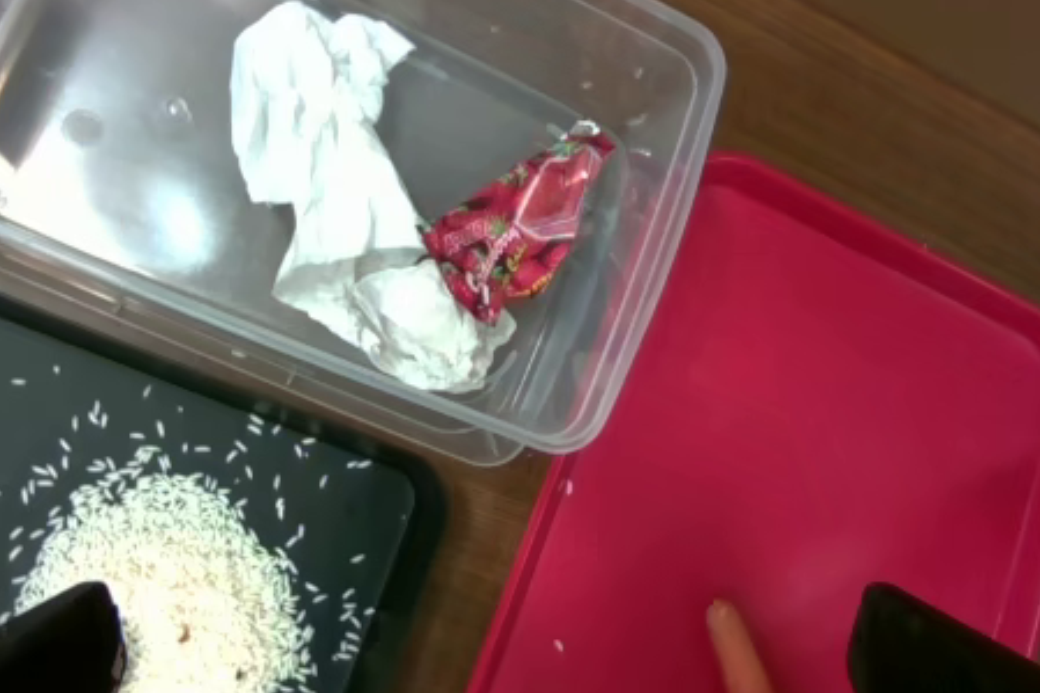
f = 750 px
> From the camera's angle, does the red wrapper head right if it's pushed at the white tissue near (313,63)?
No
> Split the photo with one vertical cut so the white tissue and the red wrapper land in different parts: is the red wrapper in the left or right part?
Right
